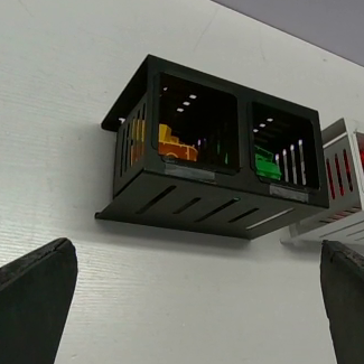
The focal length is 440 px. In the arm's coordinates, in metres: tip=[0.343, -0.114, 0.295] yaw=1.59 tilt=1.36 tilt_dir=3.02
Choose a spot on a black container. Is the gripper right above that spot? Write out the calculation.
Black container: pixel (200, 151)
Spot straight below the gripper: (29, 338)
Error right in the image ≈ 0.123 m
Error up in the image ≈ 0.185 m
Image right, in the arm's axes = (cos(yaw), sin(yaw)) = (cos(1.59), sin(1.59)) = (-0.019, 1.000)
Image up, in the arm's axes = (-sin(yaw), cos(yaw)) = (-1.000, -0.019)
Move = error right · image right + error up · image up = 0.123 · (-0.019, 1.000) + 0.185 · (-1.000, -0.019) = (-0.187, 0.119) m
Target = tip + move = (0.343, -0.114) + (-0.187, 0.119) = (0.156, 0.005) m
Distance to move = √((-0.187)² + 0.119²) = 0.222 m
Lined up (within 0.02 m)? 0.222 ≥ 0.02, so no
